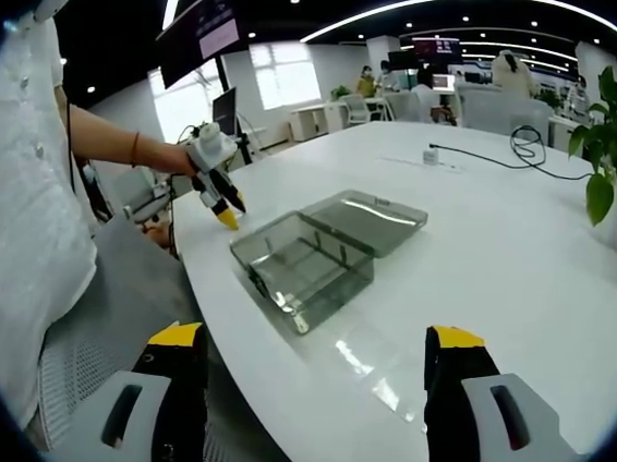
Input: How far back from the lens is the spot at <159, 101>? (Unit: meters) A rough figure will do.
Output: 3.56
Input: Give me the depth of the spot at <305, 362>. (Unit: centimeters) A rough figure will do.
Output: 20
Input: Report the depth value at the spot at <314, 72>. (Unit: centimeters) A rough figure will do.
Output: 492
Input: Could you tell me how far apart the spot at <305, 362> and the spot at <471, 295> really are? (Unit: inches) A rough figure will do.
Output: 7
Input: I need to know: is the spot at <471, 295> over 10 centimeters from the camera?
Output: yes
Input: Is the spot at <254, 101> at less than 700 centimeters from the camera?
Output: yes
